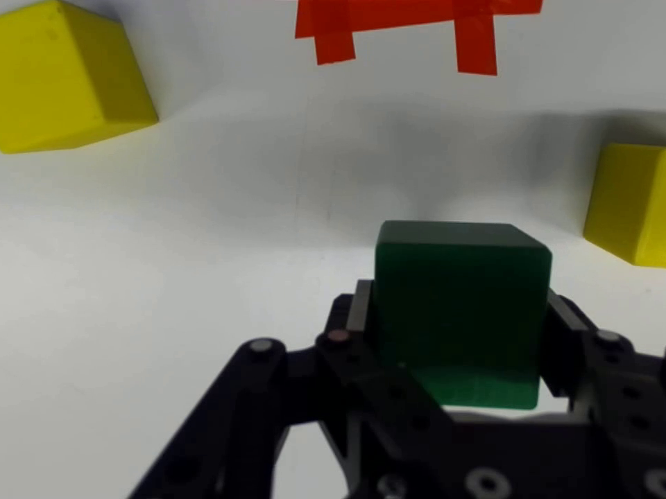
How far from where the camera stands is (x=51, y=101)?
0.199 m

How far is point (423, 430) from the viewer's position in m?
0.082

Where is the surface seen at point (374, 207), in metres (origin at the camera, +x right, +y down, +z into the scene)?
(0.022, -0.022, 0.249)

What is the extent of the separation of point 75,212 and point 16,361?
0.104 meters

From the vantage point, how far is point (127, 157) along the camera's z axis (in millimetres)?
254

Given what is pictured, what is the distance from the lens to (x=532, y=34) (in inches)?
8.67

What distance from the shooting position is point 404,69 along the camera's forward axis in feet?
0.753

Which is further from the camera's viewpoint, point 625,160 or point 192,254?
point 192,254

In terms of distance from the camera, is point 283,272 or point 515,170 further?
point 283,272

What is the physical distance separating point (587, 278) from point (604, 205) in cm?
4.6

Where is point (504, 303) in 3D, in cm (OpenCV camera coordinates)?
(5.1, 1.6, 13.9)

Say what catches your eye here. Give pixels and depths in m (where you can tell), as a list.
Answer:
- marked zone (404,15)
- green block (463,308): 0.141 m

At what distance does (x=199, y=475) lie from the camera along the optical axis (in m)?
0.081

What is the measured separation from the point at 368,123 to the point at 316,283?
9.0 centimetres

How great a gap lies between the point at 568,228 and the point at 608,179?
0.106 ft

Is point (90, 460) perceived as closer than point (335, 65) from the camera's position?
No

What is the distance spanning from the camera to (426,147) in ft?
0.781

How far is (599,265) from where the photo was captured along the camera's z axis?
0.245 m
